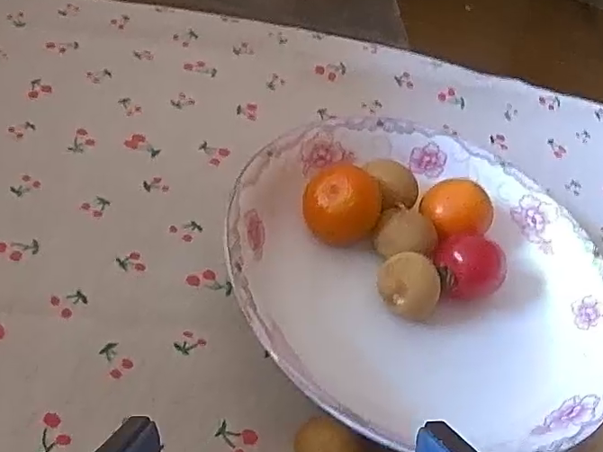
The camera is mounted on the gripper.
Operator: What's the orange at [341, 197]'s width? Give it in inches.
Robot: 1.3 in
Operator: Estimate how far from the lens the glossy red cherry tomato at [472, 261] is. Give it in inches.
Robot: 11.2 in
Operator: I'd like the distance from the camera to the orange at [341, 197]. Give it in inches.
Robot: 11.1 in
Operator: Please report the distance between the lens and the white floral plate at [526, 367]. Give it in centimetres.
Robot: 28.5 cm
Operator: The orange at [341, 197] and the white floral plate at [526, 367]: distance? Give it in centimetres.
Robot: 11.1 cm
